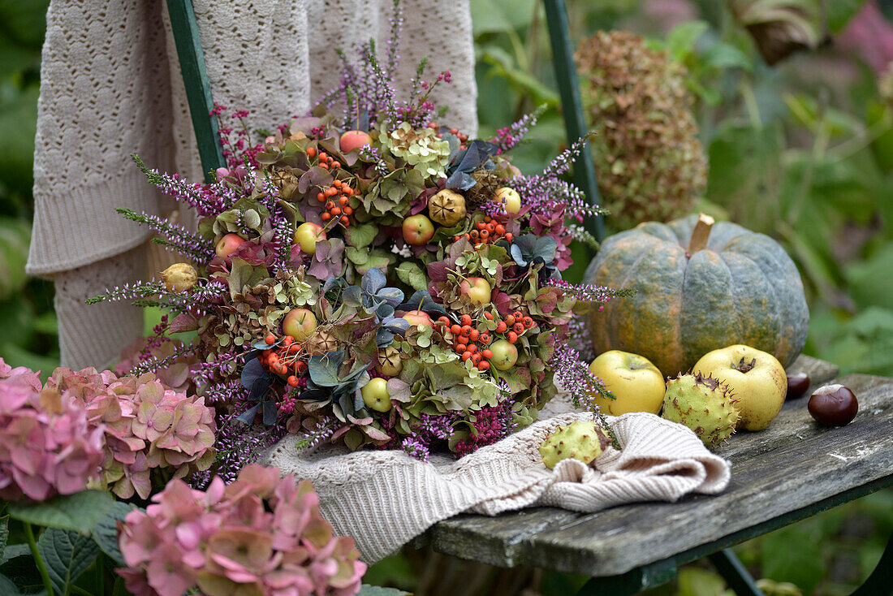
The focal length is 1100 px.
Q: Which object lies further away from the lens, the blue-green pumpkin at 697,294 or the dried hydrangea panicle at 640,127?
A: the dried hydrangea panicle
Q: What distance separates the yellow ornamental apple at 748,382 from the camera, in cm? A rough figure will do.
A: 89 cm
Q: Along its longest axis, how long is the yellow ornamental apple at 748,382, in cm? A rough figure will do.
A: 7 cm
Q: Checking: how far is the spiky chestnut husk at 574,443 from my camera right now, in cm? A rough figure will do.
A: 79 cm
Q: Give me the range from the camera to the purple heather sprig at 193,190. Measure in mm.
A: 819 mm
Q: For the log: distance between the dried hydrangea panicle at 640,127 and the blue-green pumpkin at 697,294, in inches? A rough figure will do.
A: 10 in
